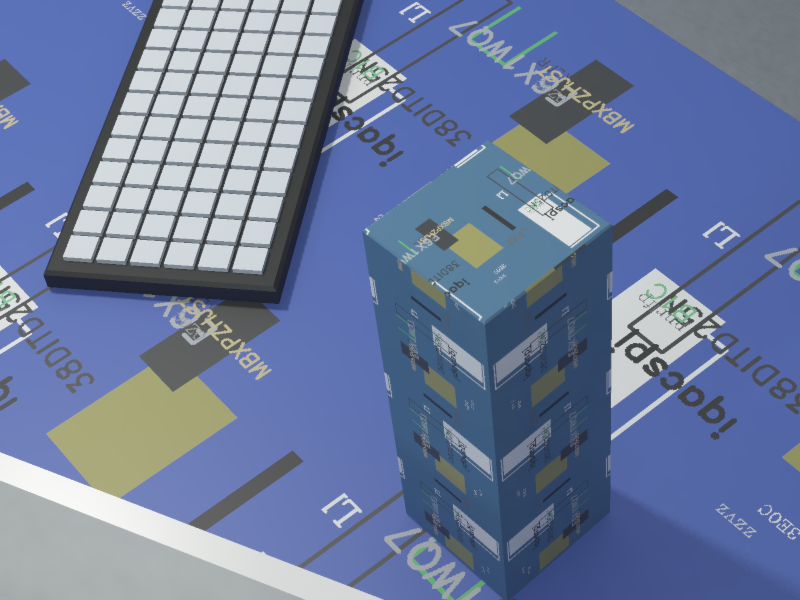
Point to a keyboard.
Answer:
[208,151]

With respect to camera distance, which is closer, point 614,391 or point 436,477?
point 436,477

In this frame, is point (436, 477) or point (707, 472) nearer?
point (436, 477)

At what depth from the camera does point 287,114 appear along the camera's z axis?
96.9 cm

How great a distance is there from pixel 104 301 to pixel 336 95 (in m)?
0.192

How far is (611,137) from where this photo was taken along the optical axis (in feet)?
3.141

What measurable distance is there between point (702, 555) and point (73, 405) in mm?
326

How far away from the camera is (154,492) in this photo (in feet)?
2.712

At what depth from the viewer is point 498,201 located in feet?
2.154

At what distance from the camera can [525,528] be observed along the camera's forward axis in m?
0.739

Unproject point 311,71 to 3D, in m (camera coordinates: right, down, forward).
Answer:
(-0.052, -0.134, 0.991)

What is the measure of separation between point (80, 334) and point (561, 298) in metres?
0.341

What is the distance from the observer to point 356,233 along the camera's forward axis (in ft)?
3.041

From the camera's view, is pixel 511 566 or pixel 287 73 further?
pixel 287 73

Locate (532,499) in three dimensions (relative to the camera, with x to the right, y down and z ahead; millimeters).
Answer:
(57, 86, 728)

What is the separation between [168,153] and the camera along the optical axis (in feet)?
3.153

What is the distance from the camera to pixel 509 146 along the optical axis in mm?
960

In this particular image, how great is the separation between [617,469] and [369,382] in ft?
0.443
